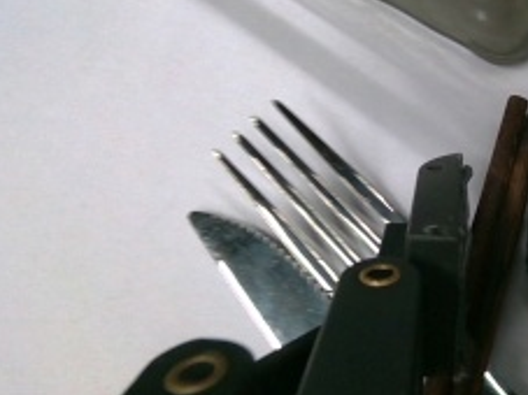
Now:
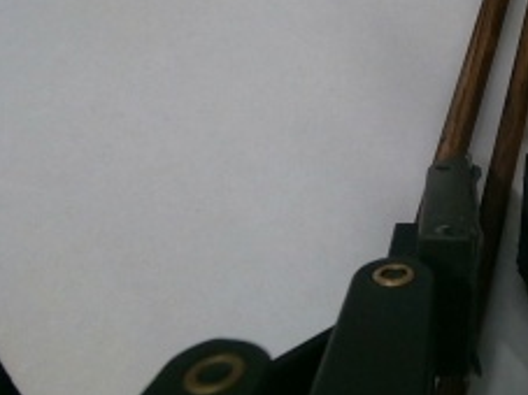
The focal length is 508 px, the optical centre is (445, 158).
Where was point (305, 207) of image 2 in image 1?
out of view
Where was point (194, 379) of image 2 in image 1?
on the gripper
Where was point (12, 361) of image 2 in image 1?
out of view
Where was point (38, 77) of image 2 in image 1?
out of view
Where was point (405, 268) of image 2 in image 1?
on the gripper
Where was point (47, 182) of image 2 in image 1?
out of view
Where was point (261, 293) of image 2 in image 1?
out of view
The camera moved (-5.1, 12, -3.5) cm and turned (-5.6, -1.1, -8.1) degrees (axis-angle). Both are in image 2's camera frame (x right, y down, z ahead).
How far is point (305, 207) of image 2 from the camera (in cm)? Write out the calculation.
Same point in image 1: out of view, so can't triangulate
Depth by eye ≈ 11.4 cm
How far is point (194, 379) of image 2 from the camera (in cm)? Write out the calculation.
Same point in image 1: it moves with the camera, so can't triangulate
Depth by eye ≈ 5.3 cm
